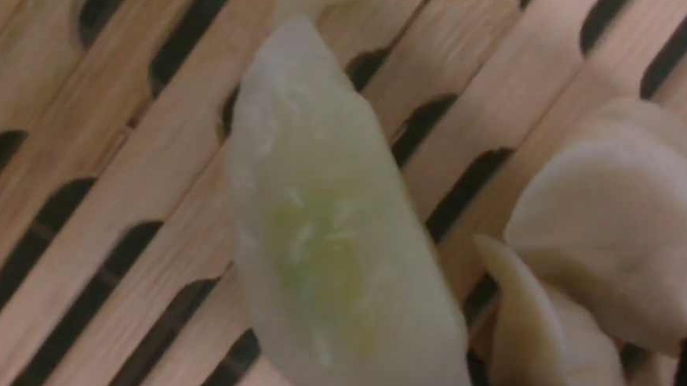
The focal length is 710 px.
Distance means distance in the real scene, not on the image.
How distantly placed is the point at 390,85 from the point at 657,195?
4.7 centimetres

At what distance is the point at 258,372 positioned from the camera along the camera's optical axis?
0.130 meters

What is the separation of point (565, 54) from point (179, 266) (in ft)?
0.260

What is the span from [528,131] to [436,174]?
0.018m

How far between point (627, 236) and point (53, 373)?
102mm

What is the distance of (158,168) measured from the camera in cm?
12.8

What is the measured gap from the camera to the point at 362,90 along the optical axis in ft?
0.424

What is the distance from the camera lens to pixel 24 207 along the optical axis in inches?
5.02

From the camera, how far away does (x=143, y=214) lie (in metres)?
0.128

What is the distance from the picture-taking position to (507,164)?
131 millimetres

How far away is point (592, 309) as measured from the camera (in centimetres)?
11.7

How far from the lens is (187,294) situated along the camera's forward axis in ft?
0.424

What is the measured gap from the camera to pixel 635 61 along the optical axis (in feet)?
0.431

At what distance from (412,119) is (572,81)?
2.9cm

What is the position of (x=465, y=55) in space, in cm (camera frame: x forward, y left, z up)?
(13.0, -2.2, 2.4)

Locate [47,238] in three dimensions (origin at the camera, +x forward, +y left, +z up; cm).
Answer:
(12.8, 5.4, -0.8)

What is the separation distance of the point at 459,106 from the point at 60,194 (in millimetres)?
74

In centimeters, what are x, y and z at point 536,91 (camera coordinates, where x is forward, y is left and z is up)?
(13.2, -3.4, 1.8)
